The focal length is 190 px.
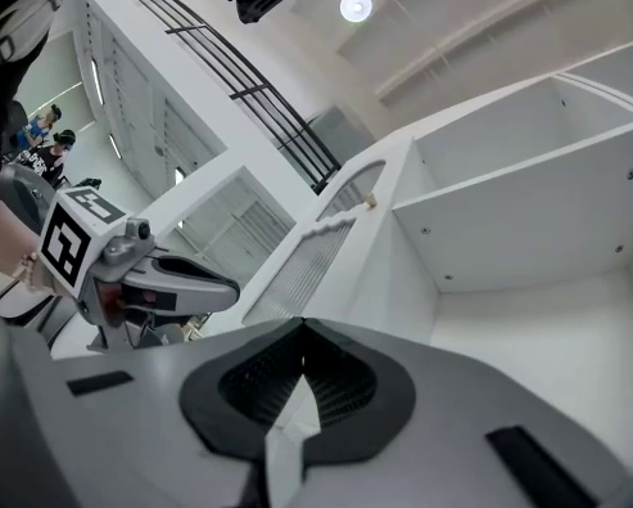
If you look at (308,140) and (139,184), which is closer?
(308,140)

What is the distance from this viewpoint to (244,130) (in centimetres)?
165.6

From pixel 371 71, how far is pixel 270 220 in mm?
3639

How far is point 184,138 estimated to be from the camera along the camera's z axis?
2195 mm

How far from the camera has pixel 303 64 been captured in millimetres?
2554

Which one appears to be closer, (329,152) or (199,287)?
(199,287)

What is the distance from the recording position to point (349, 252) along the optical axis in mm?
275

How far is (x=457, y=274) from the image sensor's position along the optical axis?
1.074 feet

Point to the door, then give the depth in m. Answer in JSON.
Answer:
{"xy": [315, 251], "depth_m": 0.380}

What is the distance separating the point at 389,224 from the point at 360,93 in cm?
429.9

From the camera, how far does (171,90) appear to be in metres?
1.263

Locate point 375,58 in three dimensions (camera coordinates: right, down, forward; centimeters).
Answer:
(121.1, -371.1, 259.3)

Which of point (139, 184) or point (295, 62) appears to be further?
point (139, 184)

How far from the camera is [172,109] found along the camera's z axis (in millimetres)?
1835

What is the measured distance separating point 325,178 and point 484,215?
2.426 m

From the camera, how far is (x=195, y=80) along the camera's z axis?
4.398ft

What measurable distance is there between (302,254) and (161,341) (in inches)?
26.97

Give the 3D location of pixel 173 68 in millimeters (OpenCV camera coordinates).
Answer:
(-1508, -1893, 1193)
